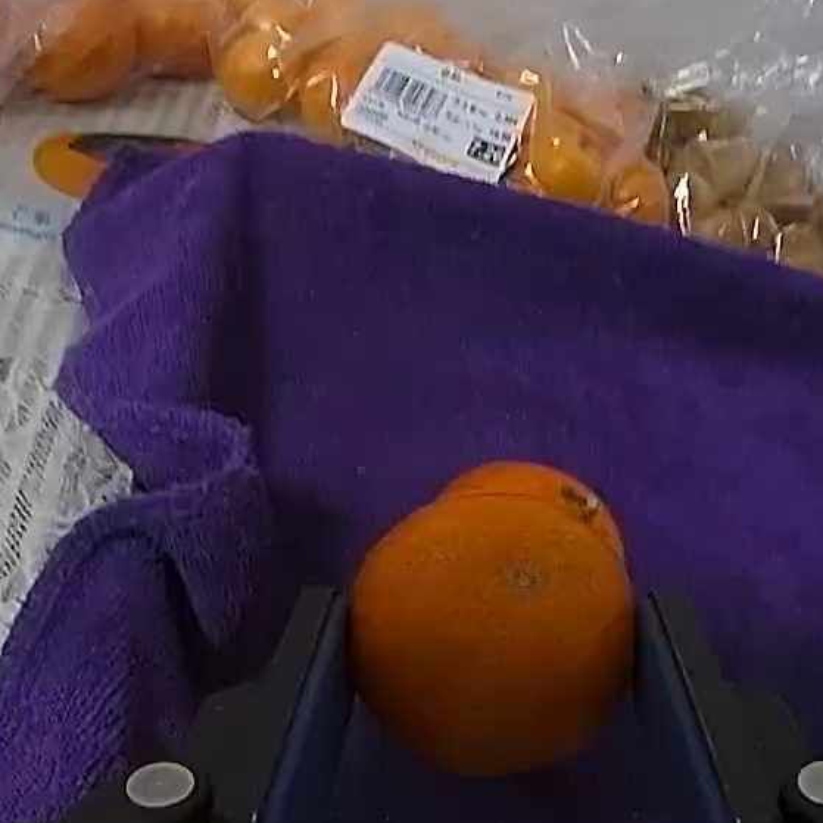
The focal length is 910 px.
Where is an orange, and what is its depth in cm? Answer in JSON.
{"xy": [493, 619], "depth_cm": 11.3}
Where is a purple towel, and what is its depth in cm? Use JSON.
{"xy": [314, 333], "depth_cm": 21.8}
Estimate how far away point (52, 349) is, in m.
0.197
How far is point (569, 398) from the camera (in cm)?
24.3
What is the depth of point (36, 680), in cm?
11.2
